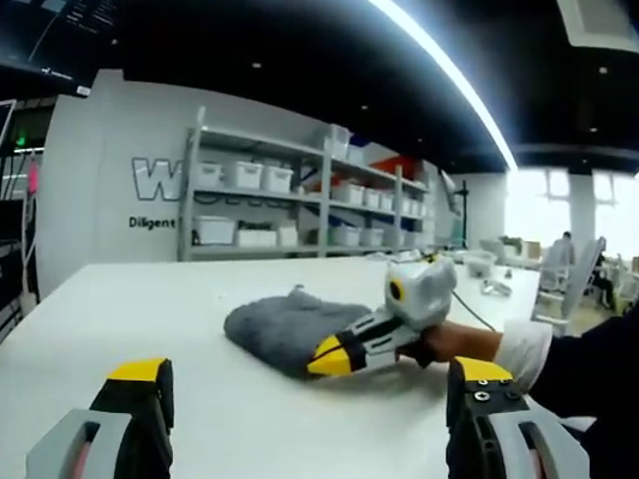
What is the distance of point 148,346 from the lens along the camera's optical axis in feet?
0.971

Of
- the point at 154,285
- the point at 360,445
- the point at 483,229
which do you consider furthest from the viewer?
the point at 483,229

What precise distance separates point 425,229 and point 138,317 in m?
5.433

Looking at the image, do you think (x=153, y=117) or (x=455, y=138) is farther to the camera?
(x=455, y=138)

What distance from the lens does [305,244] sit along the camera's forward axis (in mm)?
3305

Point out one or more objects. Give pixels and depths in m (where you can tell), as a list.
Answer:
- table [219,358]: 0.312 m
- grey towel [278,322]: 0.346 m
- metal shelf rack [278,198]

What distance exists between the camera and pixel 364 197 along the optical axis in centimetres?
353.9

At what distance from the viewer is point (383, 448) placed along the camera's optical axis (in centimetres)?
16.6

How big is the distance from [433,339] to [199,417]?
26.8 centimetres

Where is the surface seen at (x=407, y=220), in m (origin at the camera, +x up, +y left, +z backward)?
(0.390, -1.750, -4.854)

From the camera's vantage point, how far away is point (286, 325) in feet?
1.109

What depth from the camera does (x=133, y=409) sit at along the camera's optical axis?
0.056m

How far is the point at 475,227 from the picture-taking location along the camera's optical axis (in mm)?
5418

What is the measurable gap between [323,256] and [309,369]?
2.696 meters

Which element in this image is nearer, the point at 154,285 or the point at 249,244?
the point at 154,285

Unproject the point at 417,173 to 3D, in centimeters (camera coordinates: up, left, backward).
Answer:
(144.1, -212.9, -514.3)

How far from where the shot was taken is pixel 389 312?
302 millimetres

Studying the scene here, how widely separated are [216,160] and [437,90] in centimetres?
296.0
